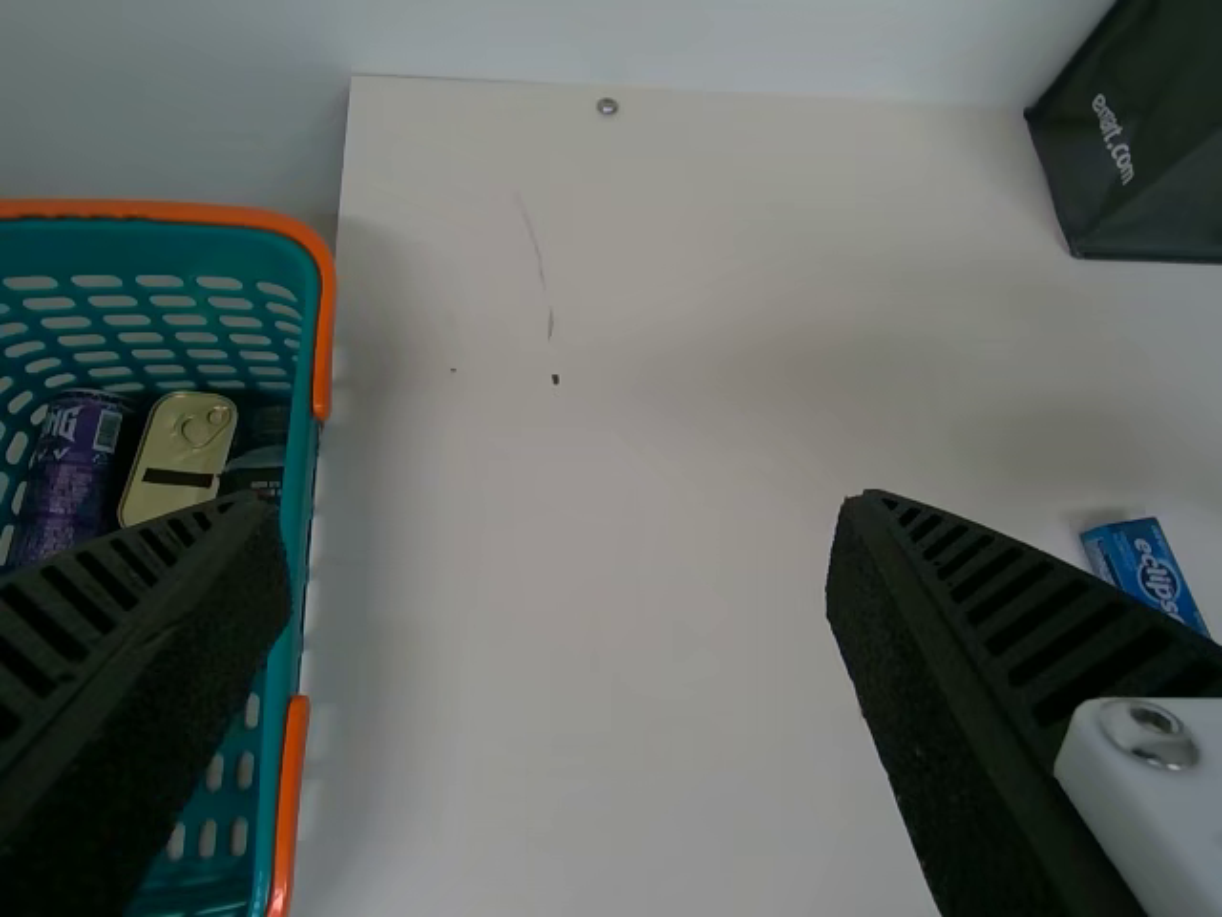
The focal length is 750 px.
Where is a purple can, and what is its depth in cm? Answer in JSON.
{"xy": [69, 478], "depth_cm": 46.1}
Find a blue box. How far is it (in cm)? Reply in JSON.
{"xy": [1131, 554], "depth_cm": 40.3}
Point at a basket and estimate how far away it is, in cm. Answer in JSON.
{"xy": [125, 297], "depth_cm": 44.1}
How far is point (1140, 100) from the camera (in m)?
0.448
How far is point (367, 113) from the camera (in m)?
0.487
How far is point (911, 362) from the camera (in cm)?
46.2
